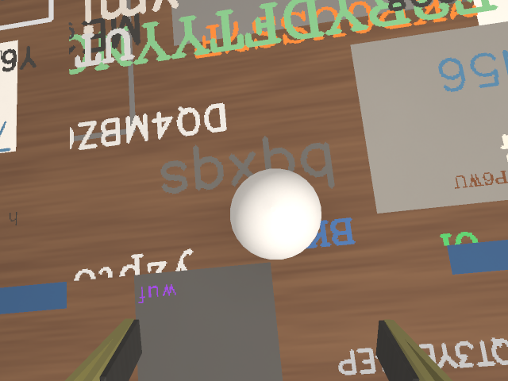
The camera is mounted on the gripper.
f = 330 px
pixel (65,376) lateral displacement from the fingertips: 10 centimeters left
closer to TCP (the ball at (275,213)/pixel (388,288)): The ball at (275,213)
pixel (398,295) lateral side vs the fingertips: Right
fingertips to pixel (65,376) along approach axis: 6 centimeters
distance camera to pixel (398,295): 17 centimeters
